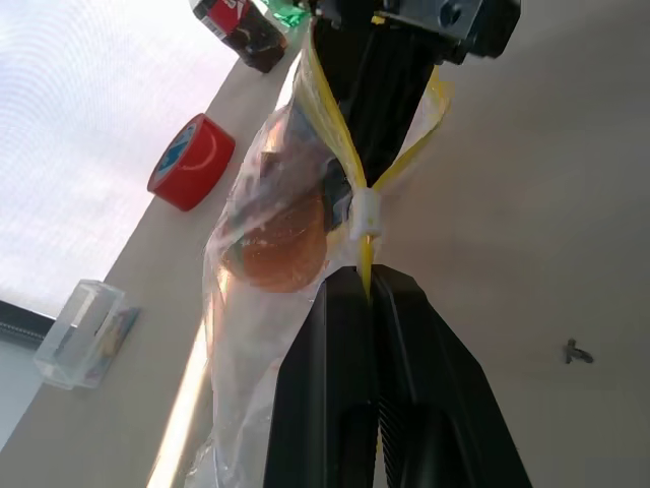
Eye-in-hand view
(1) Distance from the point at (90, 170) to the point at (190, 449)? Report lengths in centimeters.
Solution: I get 69.8 cm.
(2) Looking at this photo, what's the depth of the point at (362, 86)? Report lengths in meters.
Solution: It's 0.121 m away.
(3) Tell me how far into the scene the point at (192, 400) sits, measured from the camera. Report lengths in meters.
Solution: About 0.256 m from the camera.
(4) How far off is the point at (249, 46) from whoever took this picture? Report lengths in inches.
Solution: Looks like 19.9 in.
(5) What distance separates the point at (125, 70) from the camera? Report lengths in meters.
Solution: Roughly 0.777 m.
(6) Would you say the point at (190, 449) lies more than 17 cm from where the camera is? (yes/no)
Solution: Yes
